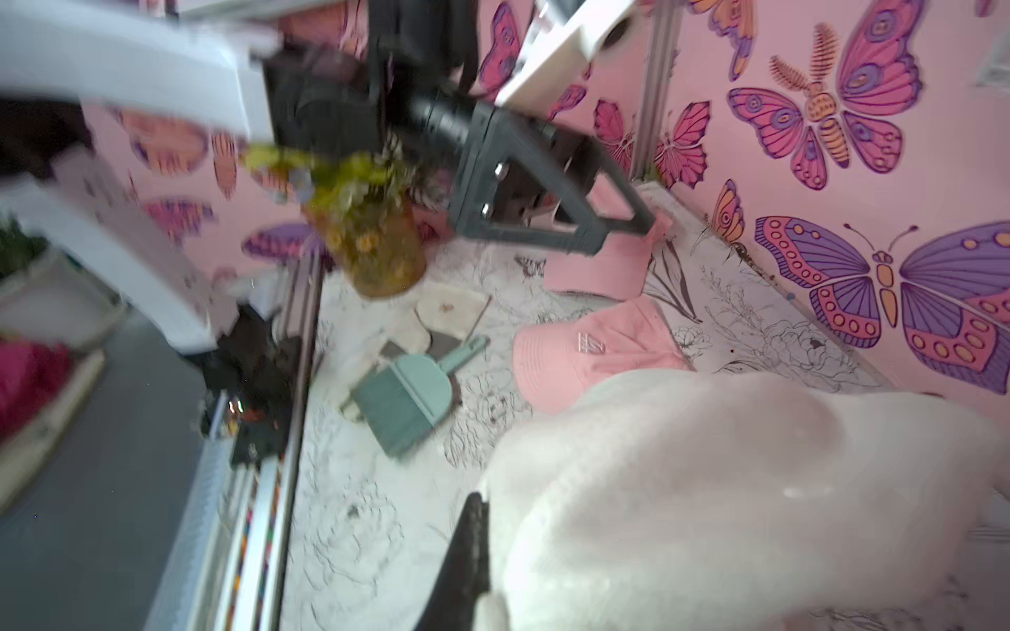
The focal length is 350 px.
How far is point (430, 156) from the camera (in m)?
0.256
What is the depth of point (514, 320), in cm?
56.0
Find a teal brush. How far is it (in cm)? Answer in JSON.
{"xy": [405, 397], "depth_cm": 47.4}
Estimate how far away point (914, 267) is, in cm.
38.5
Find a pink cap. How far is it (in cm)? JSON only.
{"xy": [566, 356], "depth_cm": 44.7}
